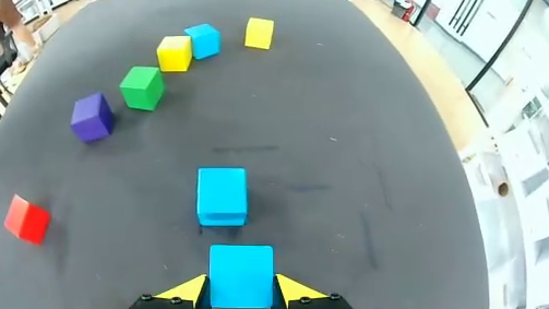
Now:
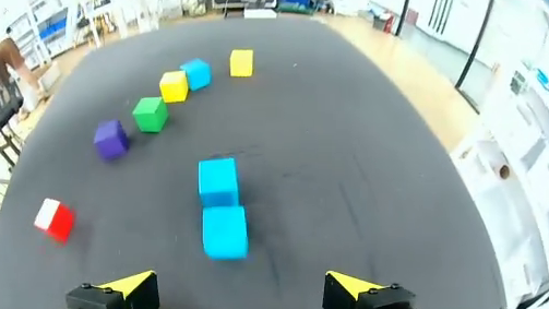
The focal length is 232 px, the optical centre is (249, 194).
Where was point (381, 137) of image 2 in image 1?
[406, 147]
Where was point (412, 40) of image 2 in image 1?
[428, 34]
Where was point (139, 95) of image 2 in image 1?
[130, 63]
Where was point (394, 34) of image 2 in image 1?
[412, 24]
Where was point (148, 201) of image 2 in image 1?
[134, 202]
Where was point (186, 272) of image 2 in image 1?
hidden
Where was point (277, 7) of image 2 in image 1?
out of view
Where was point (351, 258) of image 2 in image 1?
[360, 291]
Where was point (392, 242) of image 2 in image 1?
[401, 275]
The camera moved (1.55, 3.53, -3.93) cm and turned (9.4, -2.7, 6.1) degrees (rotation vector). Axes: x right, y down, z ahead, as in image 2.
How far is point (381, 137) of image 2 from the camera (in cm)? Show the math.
In image 1: (406, 147)
Lens distortion: too large to triangulate
Depth ≈ 25.0 cm
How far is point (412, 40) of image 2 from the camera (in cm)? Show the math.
In image 1: (428, 34)
Lens distortion: too large to triangulate
Depth ≈ 252.6 cm
